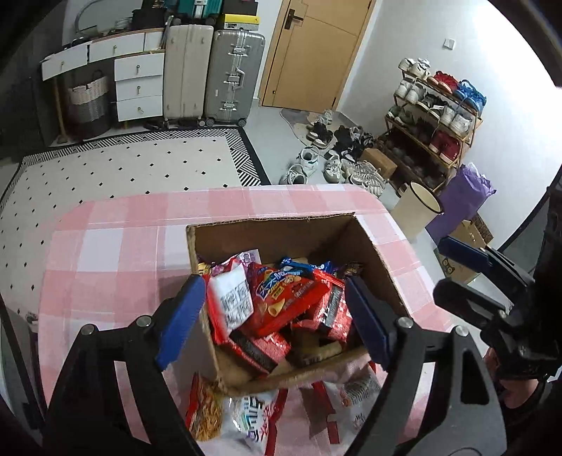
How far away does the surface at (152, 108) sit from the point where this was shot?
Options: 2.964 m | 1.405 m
1.405 m

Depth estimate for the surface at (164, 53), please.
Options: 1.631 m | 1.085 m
1.085 m

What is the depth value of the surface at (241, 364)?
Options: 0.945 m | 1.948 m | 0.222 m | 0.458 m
0.222 m

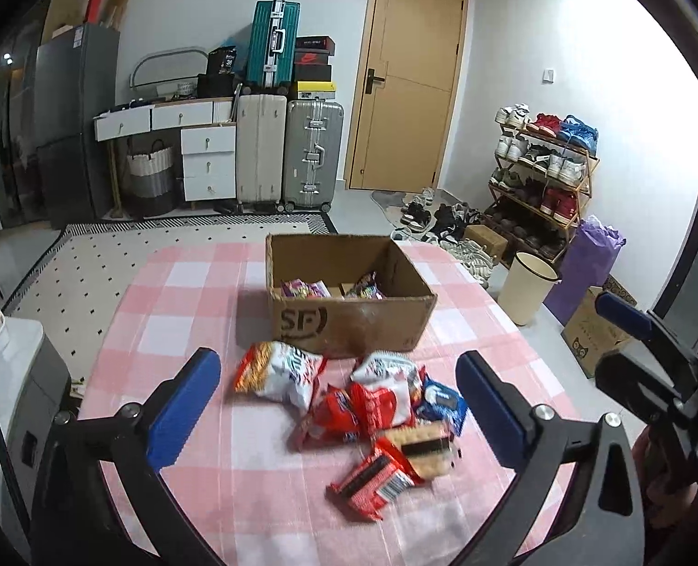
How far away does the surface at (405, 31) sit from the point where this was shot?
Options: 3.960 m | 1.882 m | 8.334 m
1.882 m

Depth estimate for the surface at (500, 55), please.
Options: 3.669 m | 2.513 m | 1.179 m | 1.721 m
1.721 m

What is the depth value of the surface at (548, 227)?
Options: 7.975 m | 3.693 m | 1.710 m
1.710 m

